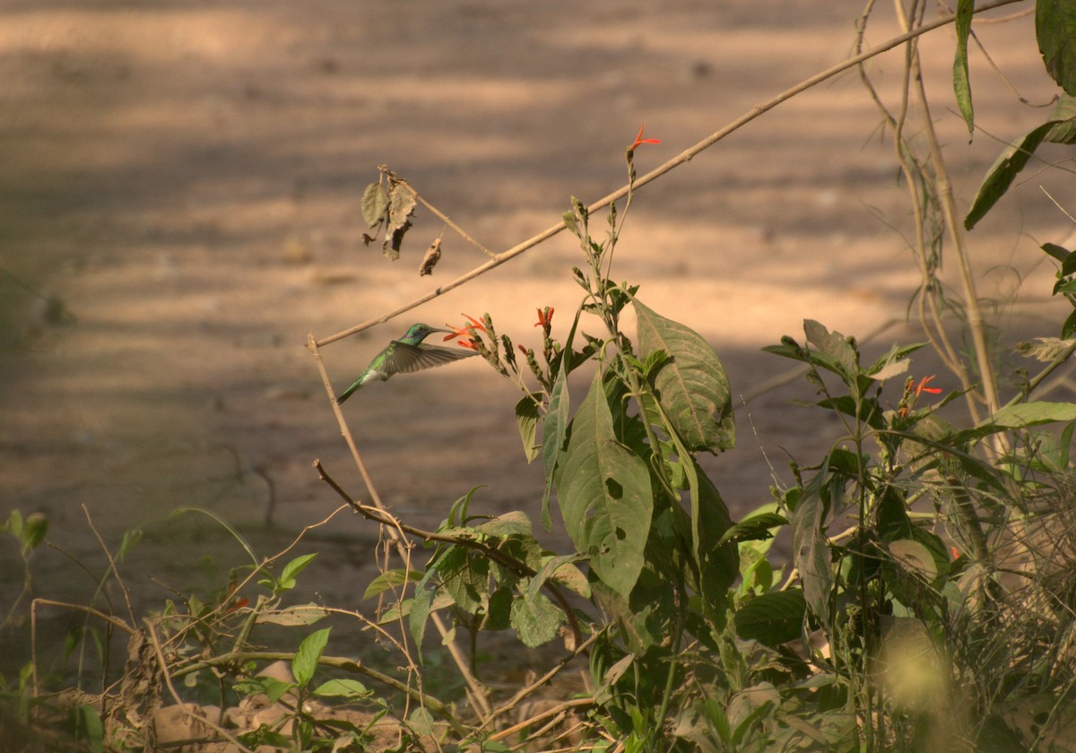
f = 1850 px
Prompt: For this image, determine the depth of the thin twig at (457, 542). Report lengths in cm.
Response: 115.5 centimetres

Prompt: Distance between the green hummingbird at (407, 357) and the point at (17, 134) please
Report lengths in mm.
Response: 462 millimetres

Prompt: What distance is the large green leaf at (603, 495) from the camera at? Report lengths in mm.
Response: 1072 millimetres

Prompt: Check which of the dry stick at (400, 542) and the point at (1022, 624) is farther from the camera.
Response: The dry stick at (400, 542)

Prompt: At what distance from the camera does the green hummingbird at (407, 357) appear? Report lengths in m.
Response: 1.309 metres

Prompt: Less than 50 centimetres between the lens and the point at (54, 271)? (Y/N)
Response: N

